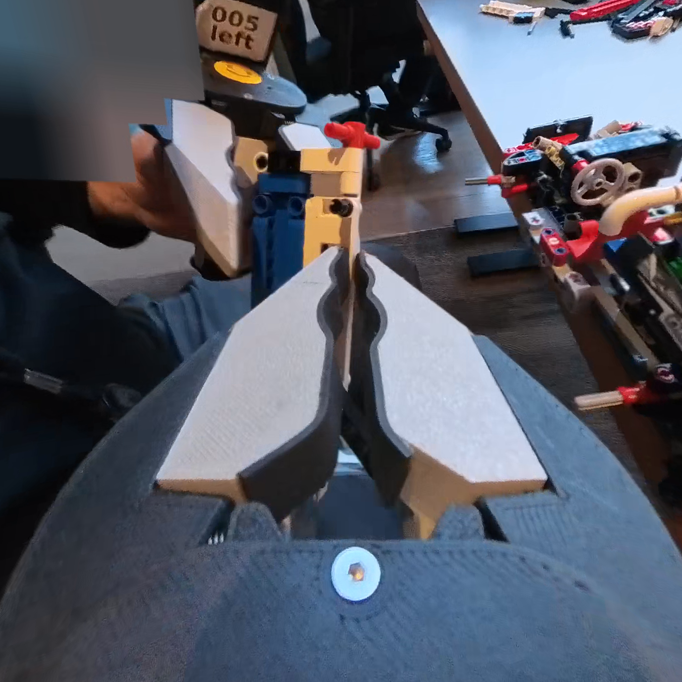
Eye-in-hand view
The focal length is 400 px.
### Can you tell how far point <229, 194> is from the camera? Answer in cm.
14.4 centimeters

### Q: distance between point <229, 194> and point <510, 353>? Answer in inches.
37.1 inches

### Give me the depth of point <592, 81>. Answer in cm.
34.5 centimeters

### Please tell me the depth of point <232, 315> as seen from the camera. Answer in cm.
40.5 centimeters

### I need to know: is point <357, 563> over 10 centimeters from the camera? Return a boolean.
false

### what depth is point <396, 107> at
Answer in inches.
61.3 inches

